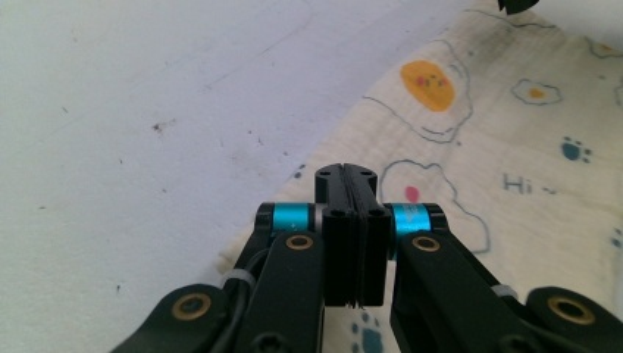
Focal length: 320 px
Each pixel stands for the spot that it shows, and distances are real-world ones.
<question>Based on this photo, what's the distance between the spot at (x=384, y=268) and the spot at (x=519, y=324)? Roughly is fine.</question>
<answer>About 3 cm</answer>
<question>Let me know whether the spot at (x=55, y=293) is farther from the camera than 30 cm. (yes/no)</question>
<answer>No</answer>
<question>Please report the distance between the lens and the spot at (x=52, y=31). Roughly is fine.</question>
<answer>About 23 cm</answer>
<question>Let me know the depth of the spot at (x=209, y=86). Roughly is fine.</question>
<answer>About 20 cm</answer>
